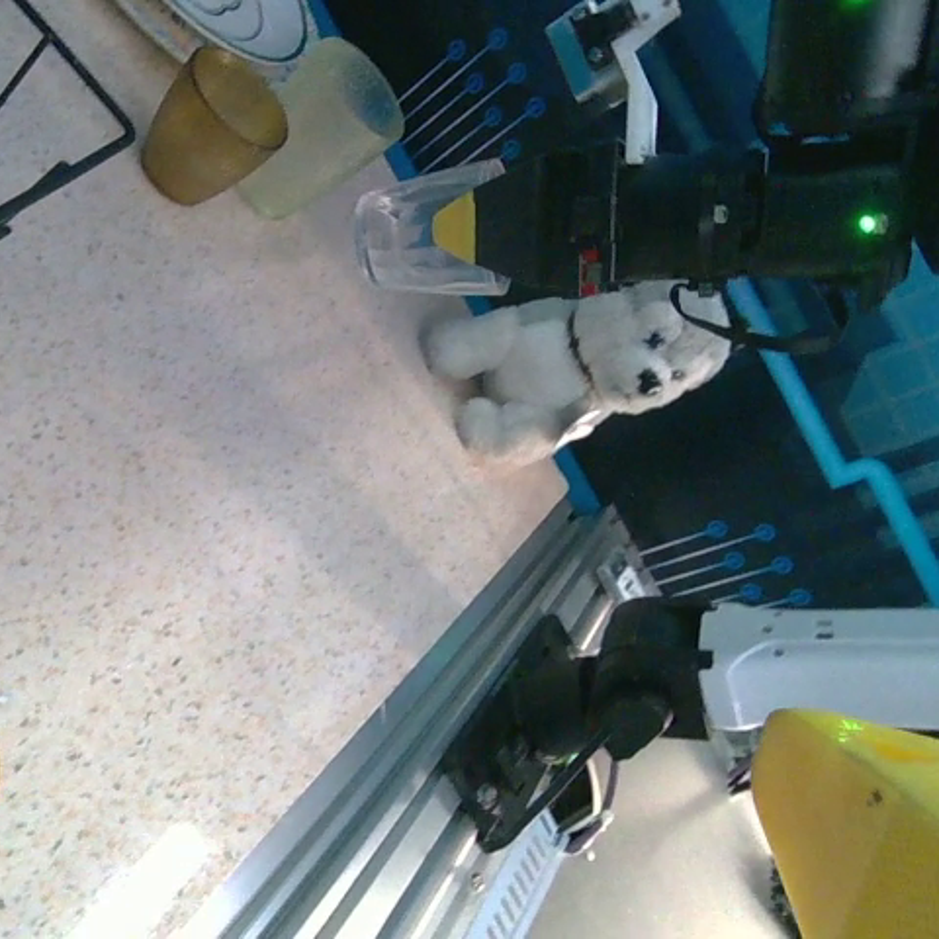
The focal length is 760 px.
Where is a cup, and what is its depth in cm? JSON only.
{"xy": [218, 126], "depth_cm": 44.3}
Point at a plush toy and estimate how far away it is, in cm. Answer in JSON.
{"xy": [562, 366], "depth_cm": 59.5}
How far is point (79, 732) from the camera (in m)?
0.333
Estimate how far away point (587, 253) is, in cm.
33.4
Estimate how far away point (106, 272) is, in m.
0.441
